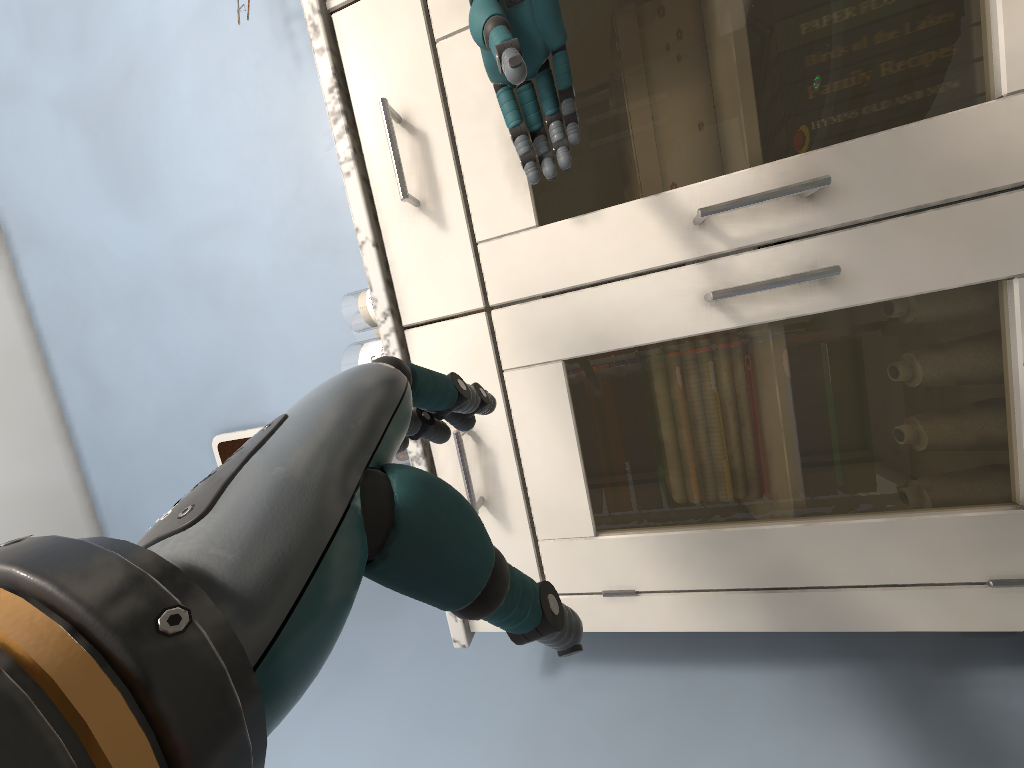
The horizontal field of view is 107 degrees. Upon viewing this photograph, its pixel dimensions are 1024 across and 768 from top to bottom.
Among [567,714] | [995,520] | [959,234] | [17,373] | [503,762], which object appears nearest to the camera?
[959,234]

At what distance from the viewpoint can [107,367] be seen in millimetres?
1229

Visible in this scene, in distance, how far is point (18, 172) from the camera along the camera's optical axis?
1.19 metres

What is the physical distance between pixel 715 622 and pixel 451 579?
0.49 meters

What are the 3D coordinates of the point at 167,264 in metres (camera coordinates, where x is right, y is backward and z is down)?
(-0.999, -1.112, -0.347)

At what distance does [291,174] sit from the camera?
97.7cm

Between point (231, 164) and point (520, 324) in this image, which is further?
point (231, 164)

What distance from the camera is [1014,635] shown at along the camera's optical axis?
543 millimetres

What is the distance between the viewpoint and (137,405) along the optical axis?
1.22 meters

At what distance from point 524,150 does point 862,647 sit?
0.83 metres

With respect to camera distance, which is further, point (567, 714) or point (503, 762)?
point (567, 714)

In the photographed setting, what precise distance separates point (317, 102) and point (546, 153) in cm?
86.9

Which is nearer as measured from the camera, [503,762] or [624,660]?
[503,762]

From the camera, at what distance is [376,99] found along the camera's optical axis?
45.4 cm

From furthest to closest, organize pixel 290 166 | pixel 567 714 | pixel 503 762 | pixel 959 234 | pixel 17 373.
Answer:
1. pixel 17 373
2. pixel 290 166
3. pixel 567 714
4. pixel 503 762
5. pixel 959 234

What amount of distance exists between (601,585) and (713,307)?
35.7 cm

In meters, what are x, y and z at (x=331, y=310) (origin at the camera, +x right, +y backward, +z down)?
(-0.476, -1.010, -0.194)

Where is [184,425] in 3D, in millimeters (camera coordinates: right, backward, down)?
(-1017, -1191, 129)

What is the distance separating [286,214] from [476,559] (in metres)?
1.17

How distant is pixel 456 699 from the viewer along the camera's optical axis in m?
0.62

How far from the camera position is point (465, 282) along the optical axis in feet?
1.52

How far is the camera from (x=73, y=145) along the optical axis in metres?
1.13

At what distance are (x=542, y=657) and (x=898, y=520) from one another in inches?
21.79
